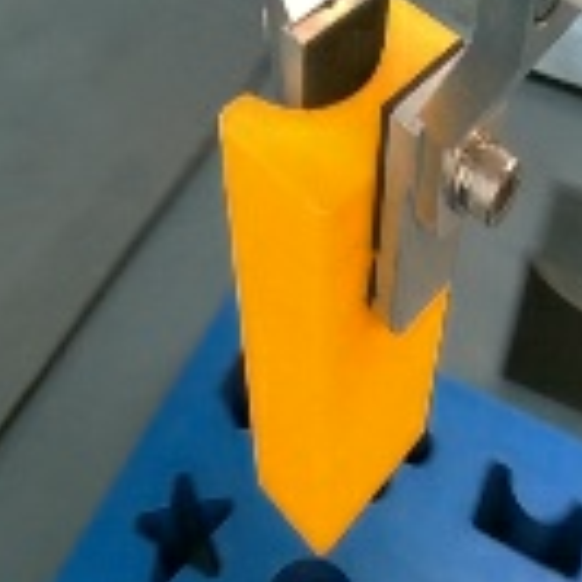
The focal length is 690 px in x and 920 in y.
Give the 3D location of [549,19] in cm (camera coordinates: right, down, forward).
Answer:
(3.7, -2.9, 9.9)

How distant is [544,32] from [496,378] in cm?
32.5

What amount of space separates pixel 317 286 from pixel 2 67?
365mm

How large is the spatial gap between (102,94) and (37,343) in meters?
0.142

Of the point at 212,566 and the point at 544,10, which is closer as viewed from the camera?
the point at 544,10

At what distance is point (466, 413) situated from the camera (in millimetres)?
333

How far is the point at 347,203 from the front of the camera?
128mm

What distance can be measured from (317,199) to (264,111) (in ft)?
0.060

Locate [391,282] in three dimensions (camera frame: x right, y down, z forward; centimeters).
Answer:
(2.0, -0.1, 13.7)

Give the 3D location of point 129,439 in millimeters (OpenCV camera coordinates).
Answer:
(-93, 65, 396)

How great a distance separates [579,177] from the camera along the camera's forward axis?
49.7cm

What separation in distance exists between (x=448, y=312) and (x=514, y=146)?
142 mm

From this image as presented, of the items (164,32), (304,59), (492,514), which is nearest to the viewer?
(304,59)

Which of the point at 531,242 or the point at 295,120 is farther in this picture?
the point at 531,242

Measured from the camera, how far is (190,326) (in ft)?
1.443

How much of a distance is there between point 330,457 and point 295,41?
7.7cm

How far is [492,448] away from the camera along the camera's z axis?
0.322 metres

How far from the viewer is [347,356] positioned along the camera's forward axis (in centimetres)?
15.3

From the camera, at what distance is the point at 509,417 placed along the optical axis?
331 mm

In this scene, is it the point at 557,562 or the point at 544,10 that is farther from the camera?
the point at 557,562

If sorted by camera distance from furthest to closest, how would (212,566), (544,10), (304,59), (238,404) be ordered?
(238,404), (212,566), (304,59), (544,10)

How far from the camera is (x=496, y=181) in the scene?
114mm

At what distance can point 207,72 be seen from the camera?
1.848 ft
